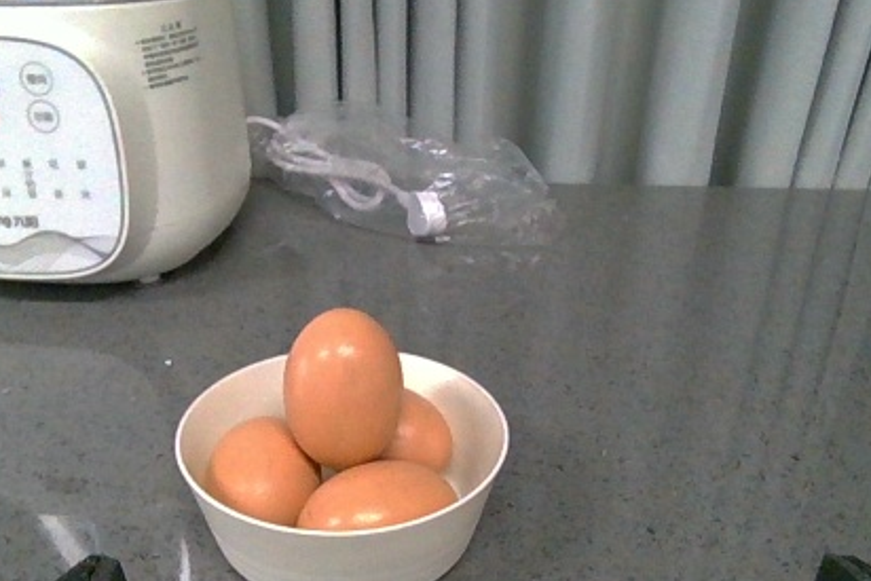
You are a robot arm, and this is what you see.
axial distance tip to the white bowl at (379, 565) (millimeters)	128
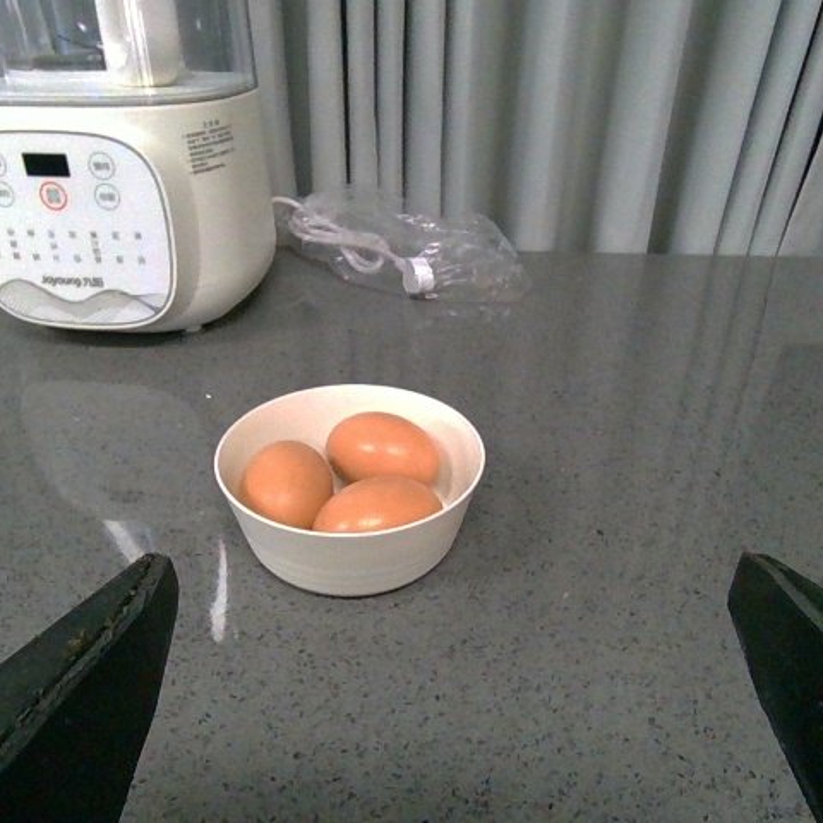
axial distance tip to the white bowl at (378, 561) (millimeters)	129
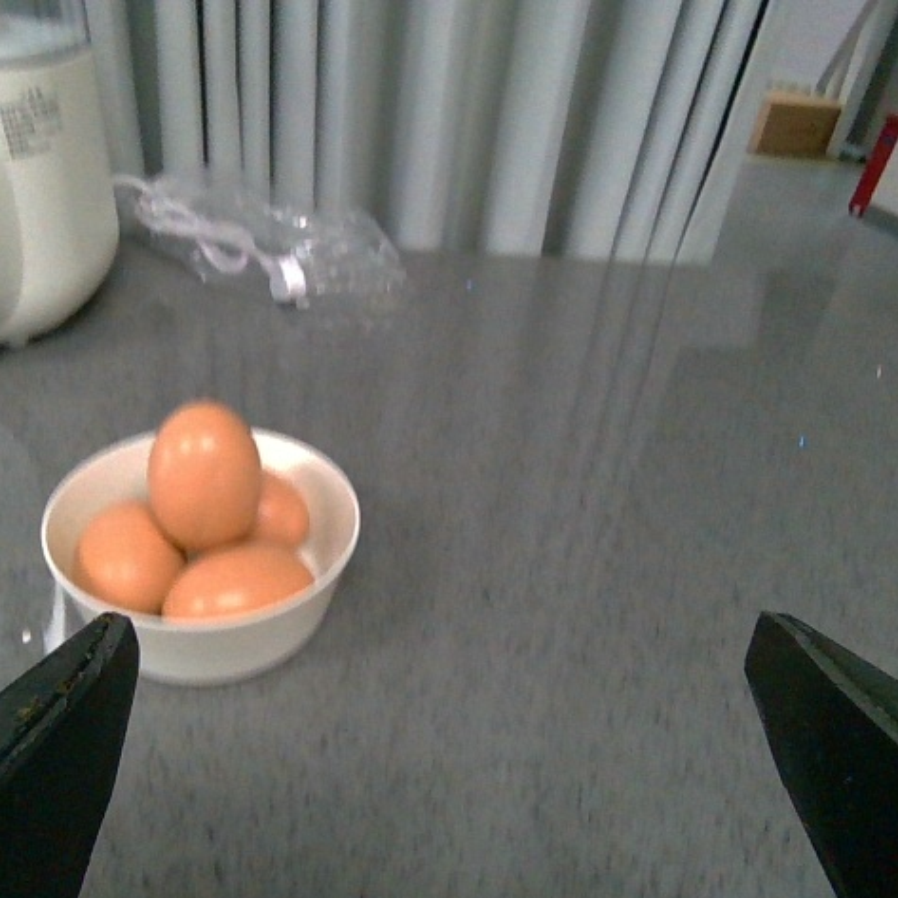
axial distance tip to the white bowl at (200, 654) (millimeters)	113
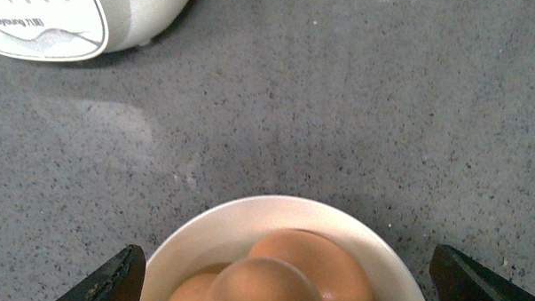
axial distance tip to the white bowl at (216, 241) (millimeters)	47
